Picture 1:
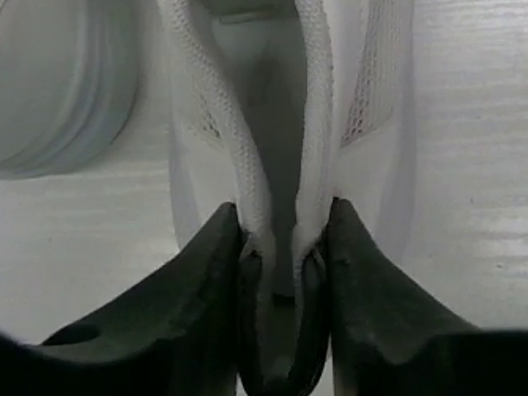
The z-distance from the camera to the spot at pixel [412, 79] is 18.3 centimetres.
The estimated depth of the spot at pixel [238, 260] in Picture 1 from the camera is 11.5 centimetres.
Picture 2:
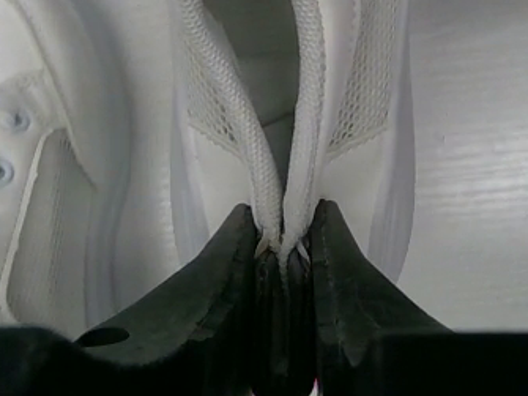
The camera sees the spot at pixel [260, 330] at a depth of 11.5 centimetres.
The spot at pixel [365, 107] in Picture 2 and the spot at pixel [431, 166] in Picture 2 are 12.3 centimetres apart.
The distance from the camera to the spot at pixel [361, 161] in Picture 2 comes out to 13.4 centimetres.
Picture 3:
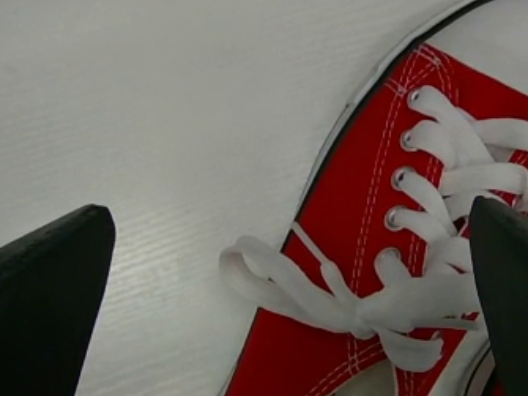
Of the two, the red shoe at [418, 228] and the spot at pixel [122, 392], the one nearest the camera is the red shoe at [418, 228].
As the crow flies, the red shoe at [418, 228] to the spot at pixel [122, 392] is 14.1 centimetres.
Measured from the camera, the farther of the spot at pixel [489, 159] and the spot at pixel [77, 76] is the spot at pixel [77, 76].
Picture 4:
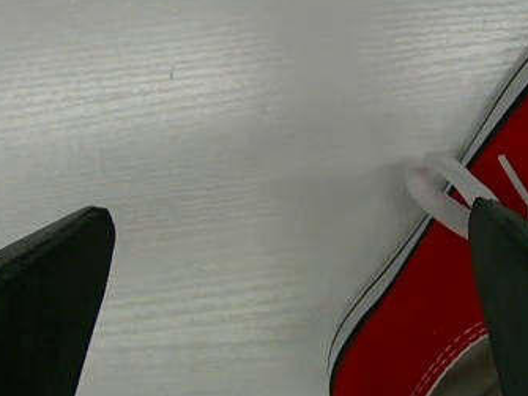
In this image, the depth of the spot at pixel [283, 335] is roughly 27.5 centimetres.
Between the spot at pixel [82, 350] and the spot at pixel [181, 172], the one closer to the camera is the spot at pixel [82, 350].
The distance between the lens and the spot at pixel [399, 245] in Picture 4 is 26.1 centimetres.
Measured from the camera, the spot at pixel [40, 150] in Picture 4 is 27.7 centimetres away.
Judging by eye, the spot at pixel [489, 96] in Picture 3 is 22.2 centimetres from the camera.
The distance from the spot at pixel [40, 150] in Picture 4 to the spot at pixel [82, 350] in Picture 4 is 16.2 centimetres.
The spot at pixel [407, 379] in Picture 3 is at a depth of 18.2 centimetres.
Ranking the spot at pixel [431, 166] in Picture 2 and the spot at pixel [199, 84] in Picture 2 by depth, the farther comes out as the spot at pixel [431, 166] in Picture 2.
